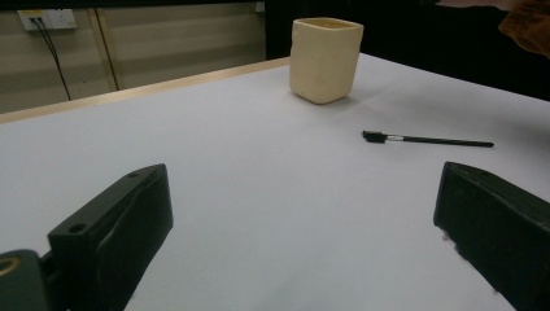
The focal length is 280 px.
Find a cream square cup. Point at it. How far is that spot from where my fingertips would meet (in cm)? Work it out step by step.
Where the fingertips would meet: pixel (299, 174), depth ≈ 11.4 cm
Cream square cup: pixel (327, 36), depth ≈ 37.1 cm
Forward = object depth − fingertip depth = 37.1 − 11.4 = 25.7 cm
Right of the fingertips ≈ 5.9 cm
Down from the fingertips ≈ -16.5 cm
Total distance = √(forward² + right² + down²) = √(25.7² + 5.9² + (-16.5)²) = 31.1 cm
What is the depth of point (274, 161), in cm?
30.4
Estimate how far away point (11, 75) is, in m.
1.093
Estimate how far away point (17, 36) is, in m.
1.060
